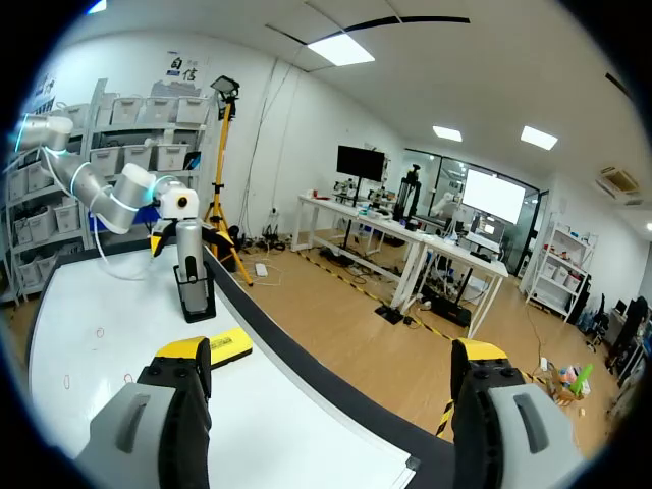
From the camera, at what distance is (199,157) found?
1.59 m

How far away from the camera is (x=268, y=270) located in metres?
2.20

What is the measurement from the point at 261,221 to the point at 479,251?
2.72m

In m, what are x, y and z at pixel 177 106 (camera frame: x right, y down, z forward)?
(-1.368, -1.272, 1.218)

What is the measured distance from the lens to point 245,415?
0.703 ft

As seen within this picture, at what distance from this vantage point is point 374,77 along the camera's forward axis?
7.528 ft

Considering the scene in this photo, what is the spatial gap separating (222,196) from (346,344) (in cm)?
216.7

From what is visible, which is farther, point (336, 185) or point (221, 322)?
point (336, 185)

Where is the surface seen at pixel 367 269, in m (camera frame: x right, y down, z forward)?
(0.461, 0.259, 2.730)

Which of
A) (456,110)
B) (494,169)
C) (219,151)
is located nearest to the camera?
(219,151)

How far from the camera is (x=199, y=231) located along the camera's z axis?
32.7 centimetres

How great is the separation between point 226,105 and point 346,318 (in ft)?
6.96

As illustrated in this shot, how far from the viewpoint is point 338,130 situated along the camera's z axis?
3371mm

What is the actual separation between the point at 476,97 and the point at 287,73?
2.58m

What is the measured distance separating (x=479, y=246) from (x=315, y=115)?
289.1 cm

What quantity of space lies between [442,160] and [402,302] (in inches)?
184.82

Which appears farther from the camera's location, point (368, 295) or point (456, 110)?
point (456, 110)

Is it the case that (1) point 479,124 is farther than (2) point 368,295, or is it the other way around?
(1) point 479,124

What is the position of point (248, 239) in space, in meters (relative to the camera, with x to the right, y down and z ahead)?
(-1.095, -0.123, 2.678)

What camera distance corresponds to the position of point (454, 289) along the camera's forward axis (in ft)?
7.92

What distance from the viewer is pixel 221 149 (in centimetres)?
157.9

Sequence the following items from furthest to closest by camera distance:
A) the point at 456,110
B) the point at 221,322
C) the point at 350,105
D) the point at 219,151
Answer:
the point at 350,105 → the point at 456,110 → the point at 219,151 → the point at 221,322

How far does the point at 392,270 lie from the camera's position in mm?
2846
